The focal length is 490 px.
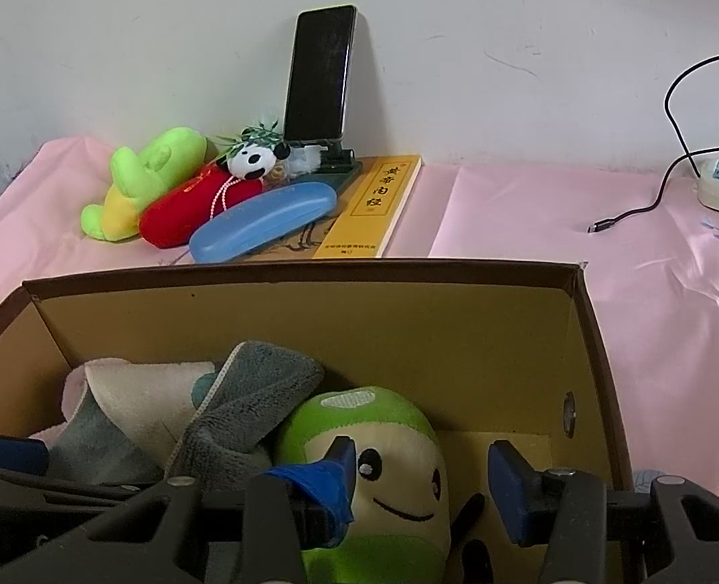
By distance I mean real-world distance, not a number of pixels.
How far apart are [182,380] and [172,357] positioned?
5.2cm

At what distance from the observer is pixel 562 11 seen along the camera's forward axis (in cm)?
43.4

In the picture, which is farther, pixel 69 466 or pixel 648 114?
pixel 648 114

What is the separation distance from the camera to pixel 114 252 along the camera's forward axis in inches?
20.97

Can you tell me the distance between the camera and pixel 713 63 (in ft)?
1.323

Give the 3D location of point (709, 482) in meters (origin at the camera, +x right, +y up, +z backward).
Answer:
(0.173, -0.094, -0.192)

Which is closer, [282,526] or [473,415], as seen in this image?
[282,526]

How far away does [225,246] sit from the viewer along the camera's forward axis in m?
0.423

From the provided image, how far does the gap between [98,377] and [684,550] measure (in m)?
0.238

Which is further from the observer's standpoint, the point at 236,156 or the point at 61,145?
the point at 61,145

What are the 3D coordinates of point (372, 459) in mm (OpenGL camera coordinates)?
(4, -61, -176)

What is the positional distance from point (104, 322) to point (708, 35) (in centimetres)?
60.6

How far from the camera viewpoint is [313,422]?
191 millimetres

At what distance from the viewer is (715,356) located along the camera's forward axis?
0.258 m

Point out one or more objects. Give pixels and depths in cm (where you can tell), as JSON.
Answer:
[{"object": "cardboard box", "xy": [597, 347], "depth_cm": 14.9}, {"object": "blue glasses case", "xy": [262, 220]}, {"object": "small panda", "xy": [252, 160], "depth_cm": 52.3}, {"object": "yellow book", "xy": [376, 207], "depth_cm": 48.2}, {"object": "stand", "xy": [339, 159], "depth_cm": 57.0}, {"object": "green mushroom plush", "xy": [389, 494], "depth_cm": 16.7}]

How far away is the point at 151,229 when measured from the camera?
510 mm

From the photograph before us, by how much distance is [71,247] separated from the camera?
21.45 inches

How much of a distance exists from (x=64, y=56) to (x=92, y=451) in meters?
0.671
